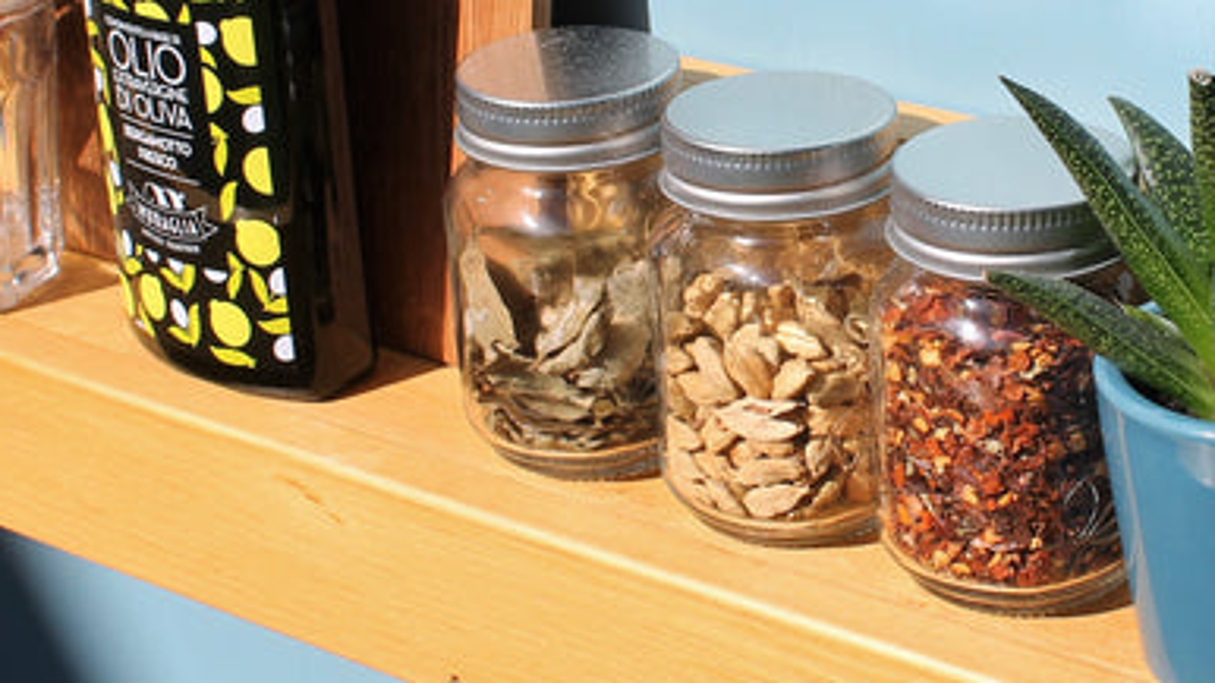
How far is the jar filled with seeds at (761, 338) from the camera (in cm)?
59.9
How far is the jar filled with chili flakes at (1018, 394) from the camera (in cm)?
56.3
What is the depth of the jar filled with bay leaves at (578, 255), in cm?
64.2
